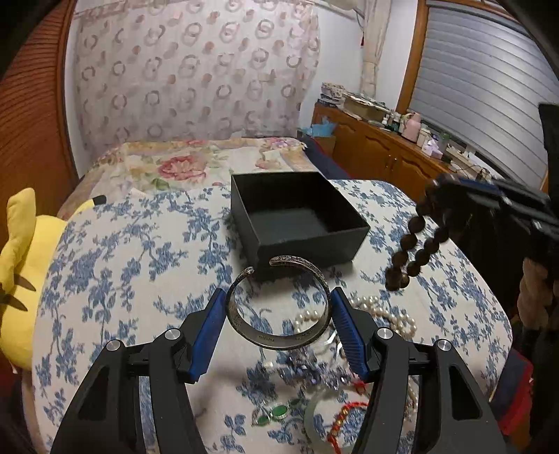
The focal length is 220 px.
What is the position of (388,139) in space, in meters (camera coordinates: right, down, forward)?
(0.801, -0.717, 1.314)

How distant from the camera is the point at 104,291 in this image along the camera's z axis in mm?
170

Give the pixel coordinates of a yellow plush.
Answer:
(21, 265)

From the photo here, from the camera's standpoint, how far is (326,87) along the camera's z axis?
5.974ft

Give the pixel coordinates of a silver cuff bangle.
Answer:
[279, 340]

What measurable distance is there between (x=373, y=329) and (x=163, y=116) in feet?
6.876

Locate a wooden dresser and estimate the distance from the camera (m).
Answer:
[384, 153], 1.378 m

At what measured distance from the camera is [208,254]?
9.24 inches

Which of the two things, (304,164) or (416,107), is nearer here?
(304,164)

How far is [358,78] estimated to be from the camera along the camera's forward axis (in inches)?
66.30

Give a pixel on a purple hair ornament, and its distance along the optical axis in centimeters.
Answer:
(314, 375), 15.5 centimeters

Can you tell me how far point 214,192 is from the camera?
0.325m

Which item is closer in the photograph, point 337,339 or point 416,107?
point 337,339

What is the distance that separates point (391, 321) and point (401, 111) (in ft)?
6.733

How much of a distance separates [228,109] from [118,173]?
130.7 centimetres

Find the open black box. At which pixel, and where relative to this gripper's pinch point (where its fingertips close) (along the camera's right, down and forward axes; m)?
[297, 216], offset (0.026, -0.065, 0.177)

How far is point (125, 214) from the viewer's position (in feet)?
0.853

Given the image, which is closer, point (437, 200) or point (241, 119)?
point (437, 200)

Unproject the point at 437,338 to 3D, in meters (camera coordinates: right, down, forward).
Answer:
(0.193, 0.122, 0.186)

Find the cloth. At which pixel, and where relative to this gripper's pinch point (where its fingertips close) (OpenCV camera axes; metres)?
(139, 279), offset (-0.149, 0.010, 0.062)

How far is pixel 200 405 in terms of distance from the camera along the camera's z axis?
0.120 metres

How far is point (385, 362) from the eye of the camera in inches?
2.37

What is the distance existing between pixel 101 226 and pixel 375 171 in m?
1.689
